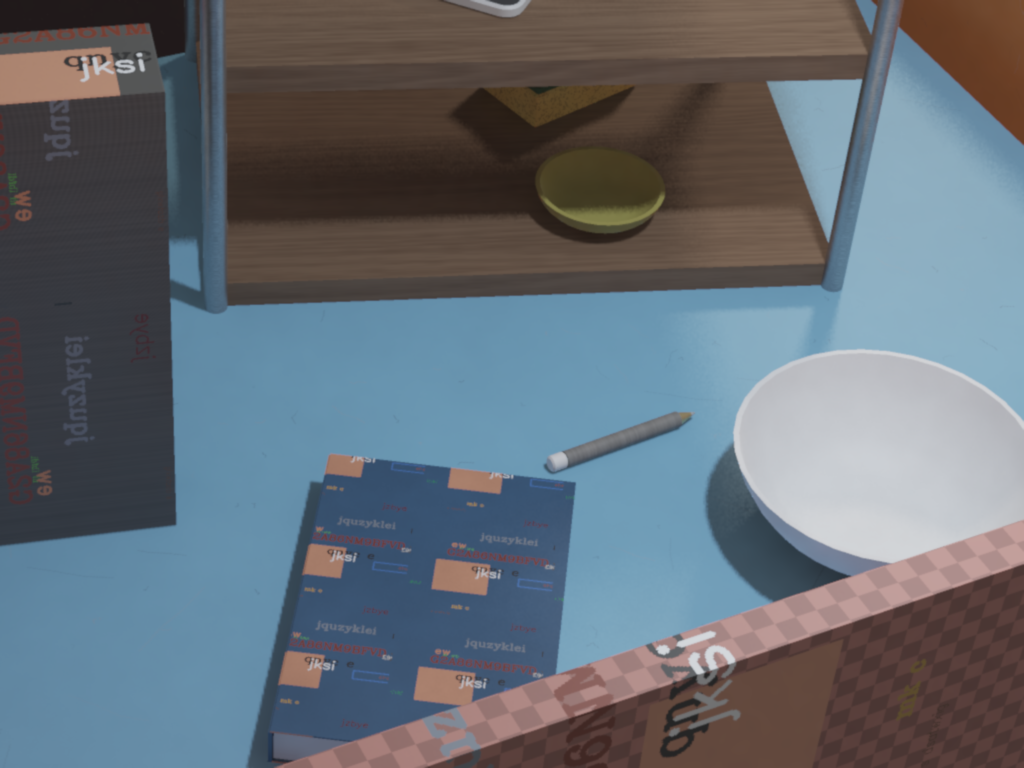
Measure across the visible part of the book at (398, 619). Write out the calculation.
True size ≈ 13.6 cm
Edges: (295, 607), (559, 638)
Size in pixels = √((559 − 295)² + (638 − 607)²) = 266 px
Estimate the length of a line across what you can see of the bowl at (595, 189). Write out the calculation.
True size ≈ 7.9 cm
Edges: (537, 189), (664, 189)
Size in pixels = 664 − 537 = 127 px
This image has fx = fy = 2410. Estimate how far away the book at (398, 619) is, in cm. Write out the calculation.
Distance = focal length × true size ÷ size in pixels = 2410 × 13.6 ÷ 266 = 123.2 cm
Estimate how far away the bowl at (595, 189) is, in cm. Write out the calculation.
Distance = focal length × true size ÷ size in pixels = 2410 × 7.9 ÷ 127 = 149.9 cm
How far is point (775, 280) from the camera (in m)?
1.485
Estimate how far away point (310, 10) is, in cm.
137.1
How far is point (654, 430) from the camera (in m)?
1.372
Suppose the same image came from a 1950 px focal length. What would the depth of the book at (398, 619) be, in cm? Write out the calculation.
Distance = focal length × true size ÷ size in pixels = 1950 × 13.6 ÷ 266 = 99.7 cm
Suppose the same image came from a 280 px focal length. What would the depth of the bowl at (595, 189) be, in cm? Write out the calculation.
Distance = focal length × true size ÷ size in pixels = 280 × 7.9 ÷ 127 = 17.4 cm
